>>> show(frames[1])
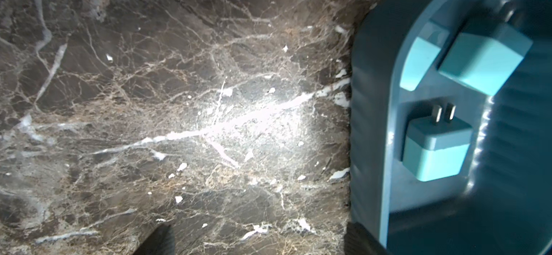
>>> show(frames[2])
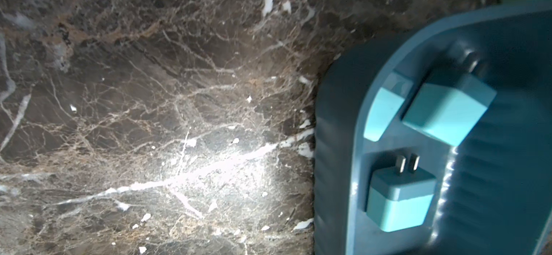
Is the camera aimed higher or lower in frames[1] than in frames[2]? lower
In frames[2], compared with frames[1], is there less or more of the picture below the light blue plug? less
